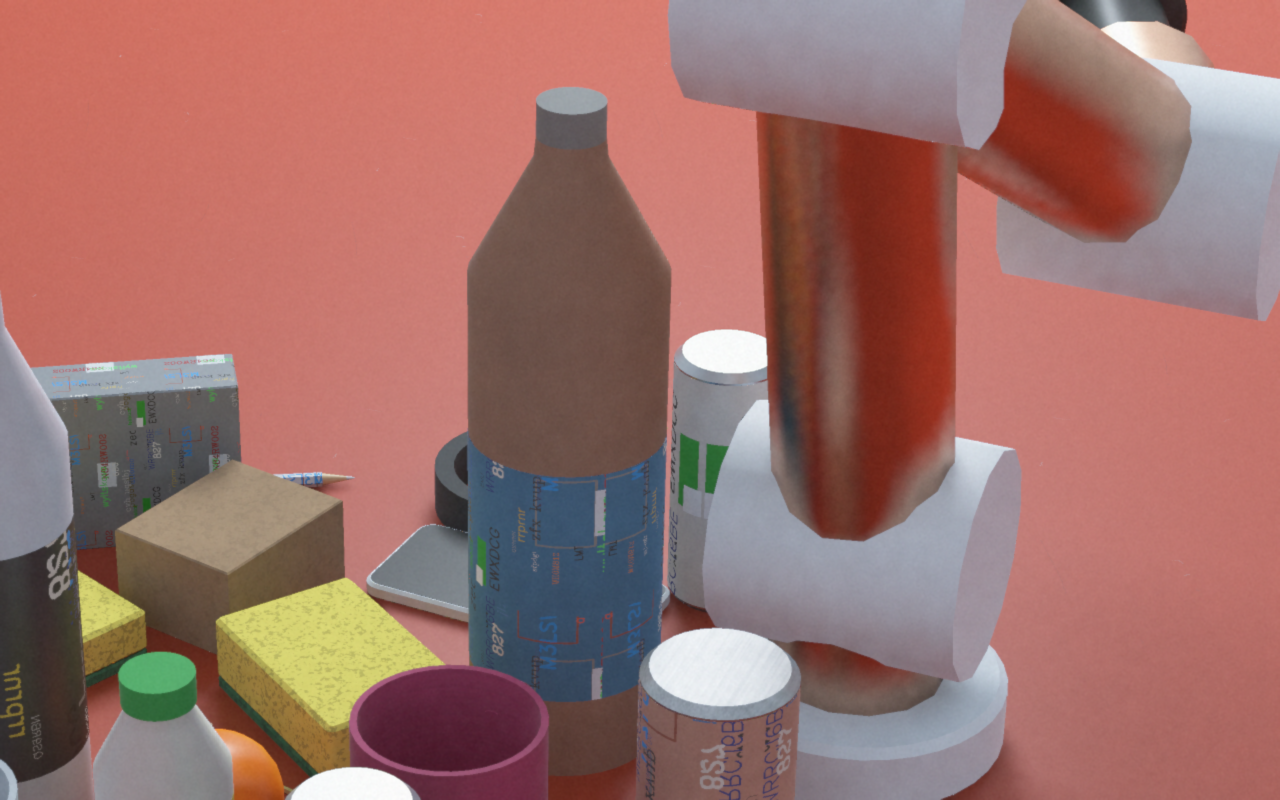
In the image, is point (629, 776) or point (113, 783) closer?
point (113, 783)

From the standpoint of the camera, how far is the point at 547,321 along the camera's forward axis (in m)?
1.301

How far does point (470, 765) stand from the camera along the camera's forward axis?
1.300m

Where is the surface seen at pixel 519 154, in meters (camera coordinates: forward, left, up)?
(2.029, 0.079, 0.160)

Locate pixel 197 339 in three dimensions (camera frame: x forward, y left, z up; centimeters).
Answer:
(178.4, 25.4, 3.5)

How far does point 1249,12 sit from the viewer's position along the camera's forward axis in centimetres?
228.9

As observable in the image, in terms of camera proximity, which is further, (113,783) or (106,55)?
(106,55)

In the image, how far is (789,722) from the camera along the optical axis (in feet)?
4.129

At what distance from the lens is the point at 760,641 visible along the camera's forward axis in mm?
1284

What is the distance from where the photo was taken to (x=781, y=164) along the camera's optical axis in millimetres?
1236

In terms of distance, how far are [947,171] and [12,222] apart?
845 mm

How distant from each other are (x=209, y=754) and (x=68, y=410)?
0.356 m

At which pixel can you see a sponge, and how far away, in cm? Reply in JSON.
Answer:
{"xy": [312, 666], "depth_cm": 141.5}

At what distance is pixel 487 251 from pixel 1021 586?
386mm

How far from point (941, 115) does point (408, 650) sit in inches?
15.90

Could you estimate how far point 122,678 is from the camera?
47.80 inches

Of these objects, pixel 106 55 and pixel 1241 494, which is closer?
pixel 1241 494

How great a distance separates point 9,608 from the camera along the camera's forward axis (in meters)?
1.285

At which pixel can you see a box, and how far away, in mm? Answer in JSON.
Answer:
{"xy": [227, 550], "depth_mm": 1481}
